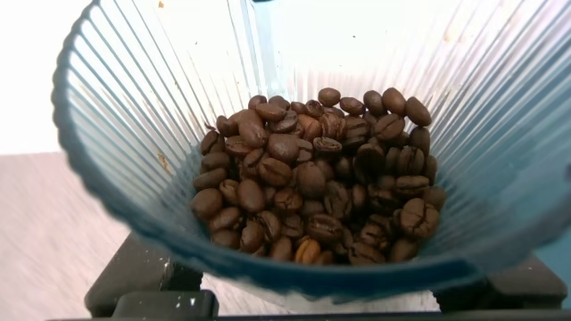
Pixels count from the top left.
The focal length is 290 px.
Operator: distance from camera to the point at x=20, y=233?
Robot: 35.5 centimeters.
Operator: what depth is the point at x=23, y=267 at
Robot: 32.2 centimeters.
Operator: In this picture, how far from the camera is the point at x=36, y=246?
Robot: 33.4 centimeters.
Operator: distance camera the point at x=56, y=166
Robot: 41.6 centimeters.
